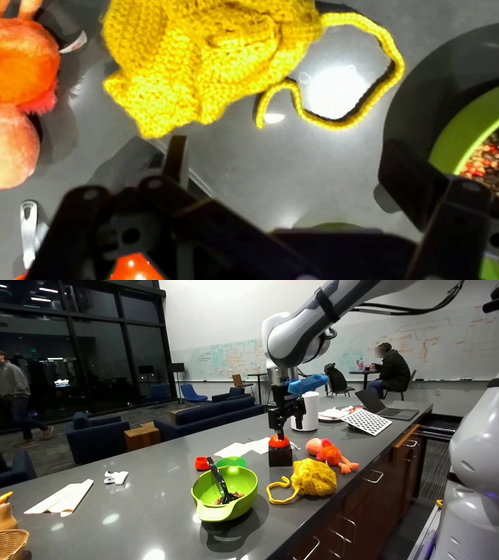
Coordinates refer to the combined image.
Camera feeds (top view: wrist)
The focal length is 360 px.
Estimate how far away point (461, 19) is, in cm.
30.5
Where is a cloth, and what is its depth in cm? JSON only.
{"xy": [209, 35], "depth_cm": 27.5}
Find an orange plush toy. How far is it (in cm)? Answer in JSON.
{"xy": [6, 60], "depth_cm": 28.1}
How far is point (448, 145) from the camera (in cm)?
28.0
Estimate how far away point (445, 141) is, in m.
0.29
